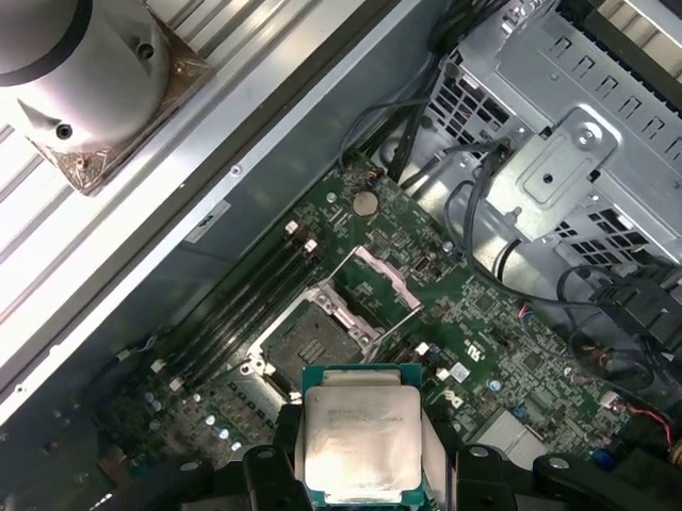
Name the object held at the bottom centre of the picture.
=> It is a computer processor chip.
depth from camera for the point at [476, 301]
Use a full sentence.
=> Relative to the camera, the point at [476, 301] sits at a depth of 33.4 centimeters.
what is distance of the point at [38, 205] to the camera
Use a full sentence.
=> Looking through the camera, the point at [38, 205] is about 37.3 centimeters away.
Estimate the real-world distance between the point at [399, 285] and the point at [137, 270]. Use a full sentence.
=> Taking depth into account, the point at [399, 285] and the point at [137, 270] are 20.0 centimeters apart.
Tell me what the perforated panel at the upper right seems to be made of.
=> It seems to be made of metal.
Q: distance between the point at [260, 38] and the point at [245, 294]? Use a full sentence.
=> The distance separating the point at [260, 38] and the point at [245, 294] is roughly 23.1 centimeters.
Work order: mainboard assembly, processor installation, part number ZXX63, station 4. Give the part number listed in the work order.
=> The part number listed is ZXX63.
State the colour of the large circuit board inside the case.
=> Dark green
